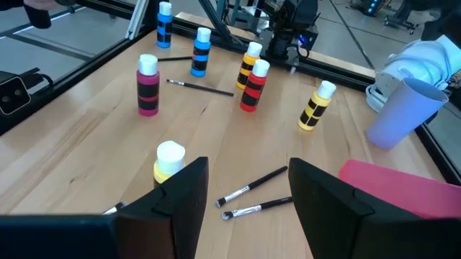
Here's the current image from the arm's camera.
Sliding the camera sideways to centre the pink black-banded bottle at column 148, row 74, which way should it move, left or right? left
To slide the pink black-banded bottle at column 148, row 74 away from the yellow bottle at column 320, row 99, which way should I push it, left or right, from the camera's view? left
Coming at the yellow bottle at column 320, row 99 from the side nearest the gripper: is that from the right or left in the image? left
